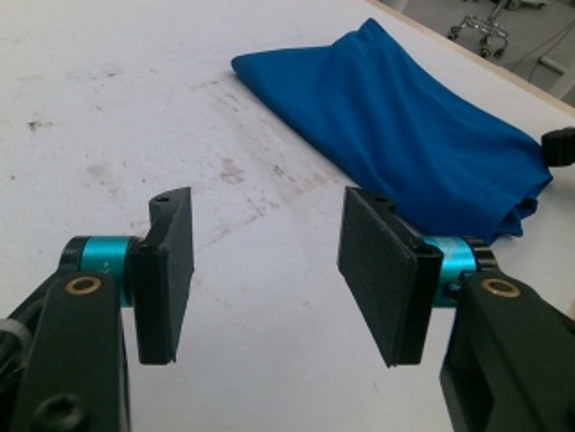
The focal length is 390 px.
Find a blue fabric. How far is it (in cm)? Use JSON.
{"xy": [428, 152], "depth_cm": 27.4}
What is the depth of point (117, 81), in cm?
27.2
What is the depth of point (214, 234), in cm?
19.8
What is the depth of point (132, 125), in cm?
24.3
